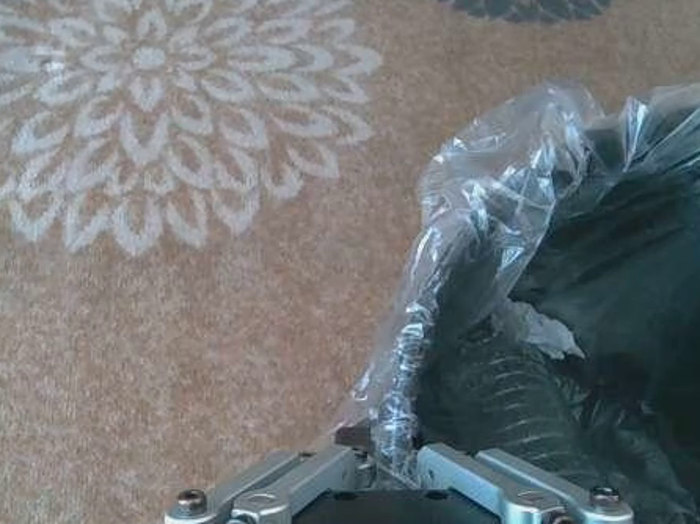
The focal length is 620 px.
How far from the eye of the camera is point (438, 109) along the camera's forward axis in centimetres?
62.3

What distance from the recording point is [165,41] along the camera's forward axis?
62.4 centimetres

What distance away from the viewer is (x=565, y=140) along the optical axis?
18.7 centimetres

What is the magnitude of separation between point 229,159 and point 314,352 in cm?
19.9

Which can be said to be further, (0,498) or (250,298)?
(250,298)

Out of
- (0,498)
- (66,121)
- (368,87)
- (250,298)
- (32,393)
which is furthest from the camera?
(368,87)

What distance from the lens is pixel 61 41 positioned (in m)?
0.61

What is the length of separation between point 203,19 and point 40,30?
0.518ft

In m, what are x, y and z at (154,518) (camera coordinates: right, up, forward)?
(-0.132, -0.173, 0.406)

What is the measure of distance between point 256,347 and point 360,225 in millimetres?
144

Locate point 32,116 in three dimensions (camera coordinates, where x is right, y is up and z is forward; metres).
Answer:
(-0.286, 0.130, 0.560)

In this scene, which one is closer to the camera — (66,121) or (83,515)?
(83,515)

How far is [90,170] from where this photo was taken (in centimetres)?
53.8

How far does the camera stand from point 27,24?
61.4 centimetres

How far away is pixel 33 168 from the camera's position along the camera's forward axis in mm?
532

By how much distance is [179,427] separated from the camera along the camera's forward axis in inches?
17.20

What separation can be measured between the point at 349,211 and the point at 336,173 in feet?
0.14
